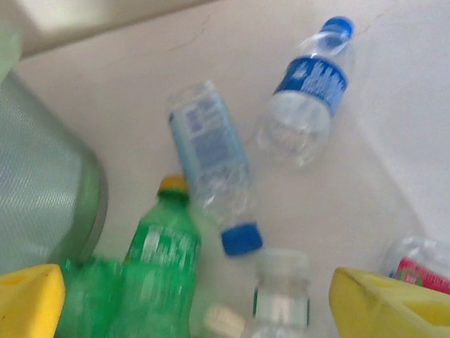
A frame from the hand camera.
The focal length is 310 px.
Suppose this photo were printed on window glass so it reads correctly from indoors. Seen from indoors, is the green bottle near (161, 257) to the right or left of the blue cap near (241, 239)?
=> Left.
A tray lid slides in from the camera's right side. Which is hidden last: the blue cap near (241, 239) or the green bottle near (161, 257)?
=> The green bottle.
